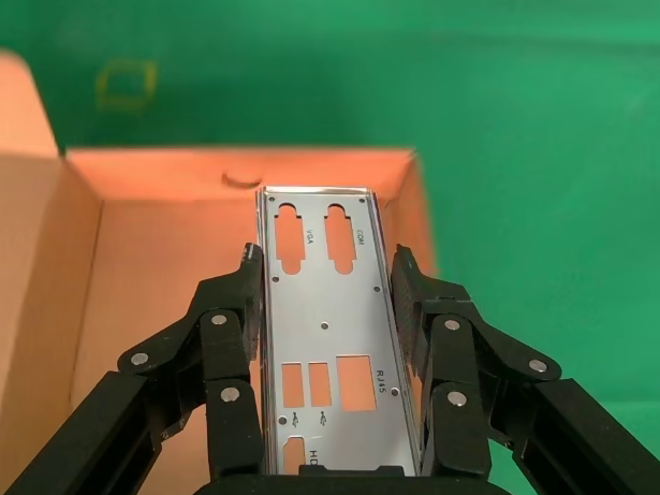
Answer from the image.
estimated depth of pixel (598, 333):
23 centimeters
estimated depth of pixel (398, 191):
22 centimeters
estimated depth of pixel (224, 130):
26 centimeters
